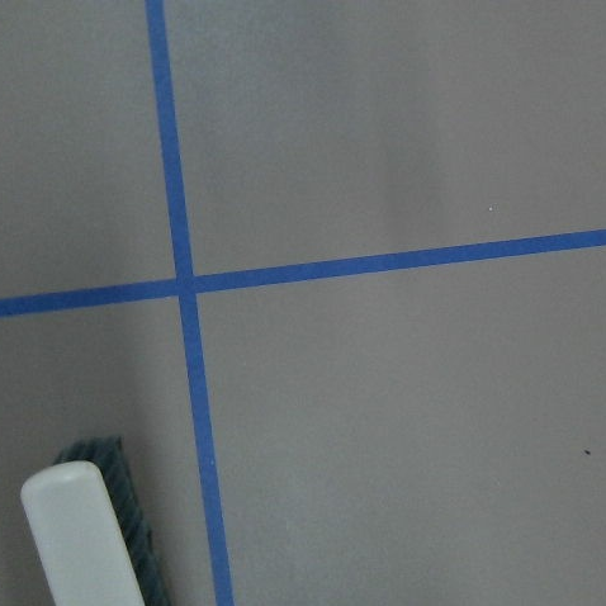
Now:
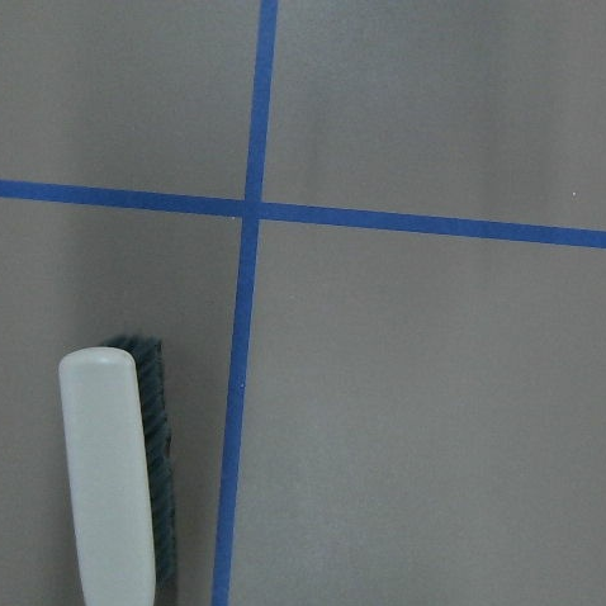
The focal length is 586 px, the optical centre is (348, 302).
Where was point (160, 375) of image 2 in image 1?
[126, 472]
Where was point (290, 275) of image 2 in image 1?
[238, 342]
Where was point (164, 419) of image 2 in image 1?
[140, 516]
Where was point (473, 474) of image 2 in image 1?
[455, 493]
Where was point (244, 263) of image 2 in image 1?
[189, 340]
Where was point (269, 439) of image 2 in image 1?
[251, 509]
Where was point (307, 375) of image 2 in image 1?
[275, 437]
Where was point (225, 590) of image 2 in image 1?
out of view
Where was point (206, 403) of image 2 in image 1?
[179, 489]
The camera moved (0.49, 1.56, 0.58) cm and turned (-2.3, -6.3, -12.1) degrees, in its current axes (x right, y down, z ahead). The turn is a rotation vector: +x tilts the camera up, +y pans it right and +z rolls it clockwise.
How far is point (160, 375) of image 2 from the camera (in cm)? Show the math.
Same point in image 1: (126, 472)
Lens distortion: small
Without the rotation = (126, 472) rotated by (2.3, 6.3, 12.1) degrees = (172, 400)
Parallax in y = 400 - 375 = 25 px
Pixels from centre = 400 - 302 = 98 px
Depth = (focal length * move down - pixels from centre * move ahead) / parallax = (586 * 1.56 - 98 * 0.58) / 25 = (914.16 - 56.84) / 25 = 857.32 / 25 = 34.3 cm
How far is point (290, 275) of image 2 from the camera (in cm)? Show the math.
Same point in image 1: (238, 342)
Lens distortion: small
Without the rotation = (238, 342) rotated by (2.3, 6.3, 12.1) degrees = (300, 301)
Parallax in y = 301 - 275 = 26 px
Pixels from centre = 301 - 302 = -1 px
Depth = (focal length * move down - pixels from centre * move ahead) / parallax = (586 * 1.56 - (-1) * 0.58) / 26 = (914.16 - (-0.58)) / 26 = 914.74 / 26 = 35.2 cm
